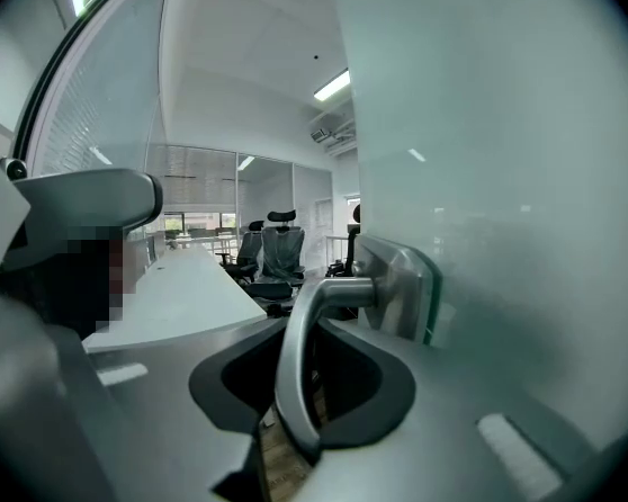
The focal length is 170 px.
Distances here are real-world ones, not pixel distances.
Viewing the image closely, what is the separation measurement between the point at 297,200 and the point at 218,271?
117.81 inches

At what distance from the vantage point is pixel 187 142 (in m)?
2.246

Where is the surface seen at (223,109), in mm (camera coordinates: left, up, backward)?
(1745, 2716, -2419)

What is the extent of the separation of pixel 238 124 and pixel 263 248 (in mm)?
2743

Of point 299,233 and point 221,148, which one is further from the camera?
point 221,148

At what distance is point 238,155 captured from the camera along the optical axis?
9.525 ft

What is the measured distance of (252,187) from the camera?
320.4 cm

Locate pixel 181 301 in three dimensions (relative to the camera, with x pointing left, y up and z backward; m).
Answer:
(0.590, -0.236, -0.639)

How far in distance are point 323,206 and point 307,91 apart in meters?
2.719

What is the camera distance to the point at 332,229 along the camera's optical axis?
15.033 ft

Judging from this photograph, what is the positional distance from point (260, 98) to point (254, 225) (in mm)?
2892

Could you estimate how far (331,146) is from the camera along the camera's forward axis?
163.00 inches

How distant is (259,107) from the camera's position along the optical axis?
284.2cm

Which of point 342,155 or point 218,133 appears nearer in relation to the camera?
point 218,133

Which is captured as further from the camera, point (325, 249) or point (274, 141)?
point (325, 249)

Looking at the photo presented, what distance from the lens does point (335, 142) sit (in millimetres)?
4003

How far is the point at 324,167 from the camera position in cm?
420.8
